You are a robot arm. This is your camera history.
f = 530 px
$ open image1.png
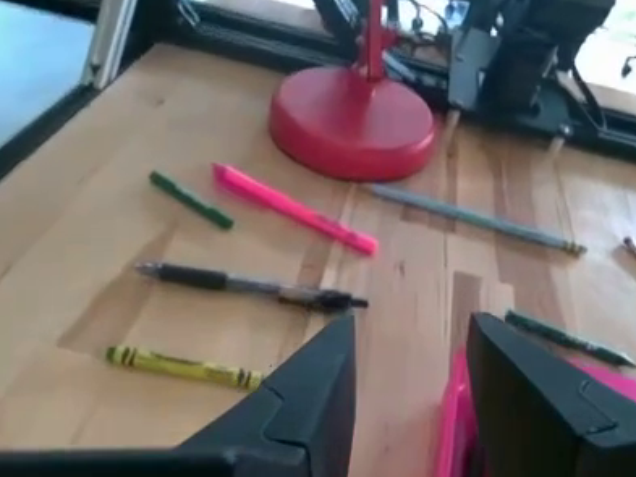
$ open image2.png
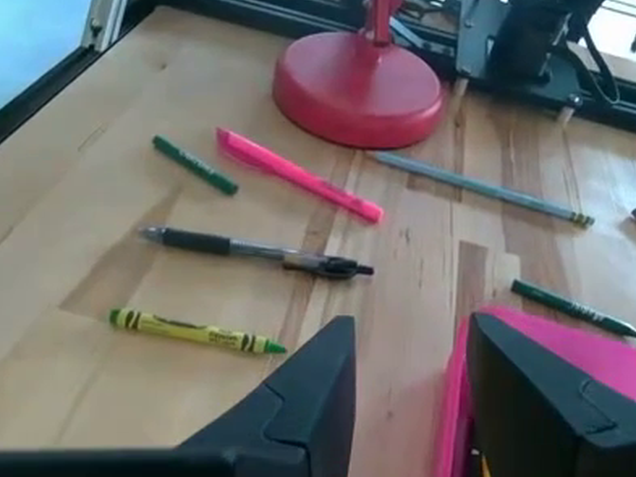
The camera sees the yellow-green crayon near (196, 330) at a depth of 27.7 centimeters.
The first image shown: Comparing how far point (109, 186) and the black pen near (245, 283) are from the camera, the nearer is the black pen near (245, 283).
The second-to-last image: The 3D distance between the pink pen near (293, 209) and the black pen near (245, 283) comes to 7.8 centimeters.
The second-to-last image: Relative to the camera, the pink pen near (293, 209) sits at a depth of 37.7 centimeters.
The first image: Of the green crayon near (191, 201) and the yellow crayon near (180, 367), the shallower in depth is the yellow crayon.
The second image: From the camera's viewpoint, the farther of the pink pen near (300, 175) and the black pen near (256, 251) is the pink pen.
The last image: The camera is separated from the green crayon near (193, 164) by 36.6 centimeters.
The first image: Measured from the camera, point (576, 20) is 42.8 centimeters away.
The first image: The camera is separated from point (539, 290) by 36.2 centimeters.
